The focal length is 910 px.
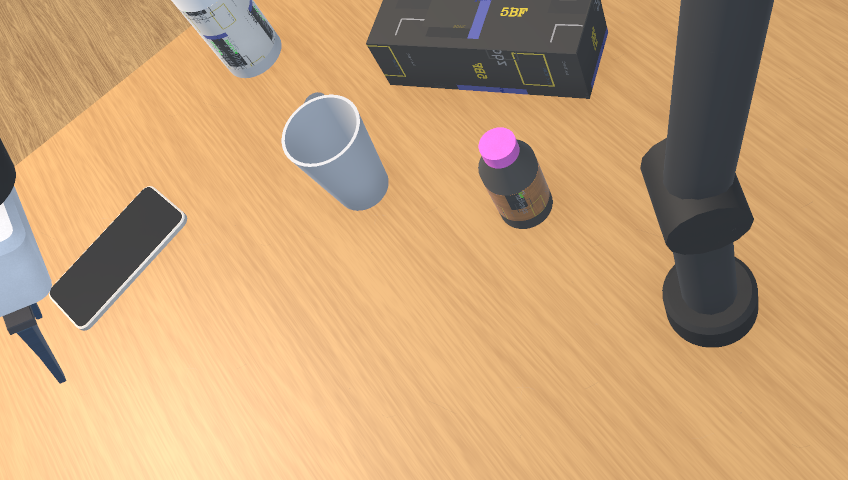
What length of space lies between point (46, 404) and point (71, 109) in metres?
1.628

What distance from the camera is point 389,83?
0.909 m

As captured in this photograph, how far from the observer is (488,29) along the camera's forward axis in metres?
0.814

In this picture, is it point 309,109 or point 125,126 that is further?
point 125,126

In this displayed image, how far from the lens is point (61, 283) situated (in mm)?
923

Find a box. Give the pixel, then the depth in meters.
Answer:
[491,45], 0.804 meters

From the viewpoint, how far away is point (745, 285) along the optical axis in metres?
0.667

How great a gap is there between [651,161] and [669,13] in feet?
1.125

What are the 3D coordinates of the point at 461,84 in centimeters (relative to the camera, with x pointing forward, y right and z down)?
(87.0, 3.6, -14.8)

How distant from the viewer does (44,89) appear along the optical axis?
2.397 meters

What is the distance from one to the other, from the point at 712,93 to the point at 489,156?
11.29 inches

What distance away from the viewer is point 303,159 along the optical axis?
2.667 feet

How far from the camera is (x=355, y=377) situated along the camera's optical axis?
77.6cm

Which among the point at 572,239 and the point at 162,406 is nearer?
the point at 572,239

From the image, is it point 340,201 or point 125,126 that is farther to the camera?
point 125,126

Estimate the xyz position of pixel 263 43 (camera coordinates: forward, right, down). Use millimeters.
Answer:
(954, -168, -206)

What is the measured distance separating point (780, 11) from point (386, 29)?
353 millimetres

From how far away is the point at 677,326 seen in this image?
26.80 inches

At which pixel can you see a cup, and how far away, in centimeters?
[326, 139], 83.6 centimeters
